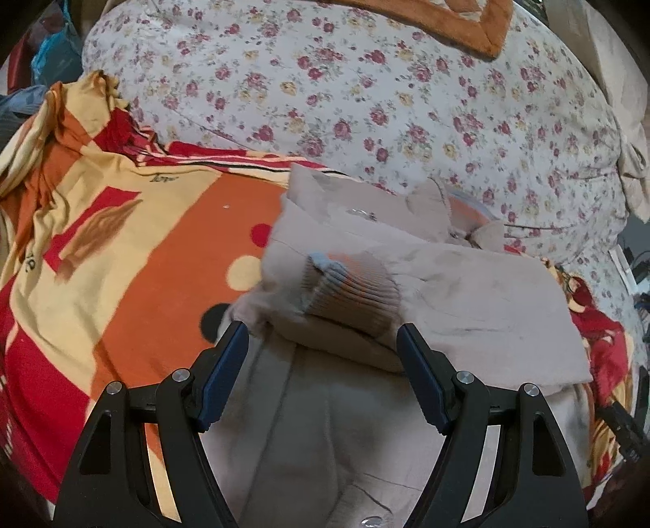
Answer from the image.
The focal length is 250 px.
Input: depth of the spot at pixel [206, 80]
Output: 29.3 cm
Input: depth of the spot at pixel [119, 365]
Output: 12.5 cm
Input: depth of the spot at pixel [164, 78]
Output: 28.3 cm
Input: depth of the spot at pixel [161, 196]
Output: 24.3 cm
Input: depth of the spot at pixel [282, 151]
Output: 34.0 cm
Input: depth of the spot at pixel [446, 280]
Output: 20.0 cm
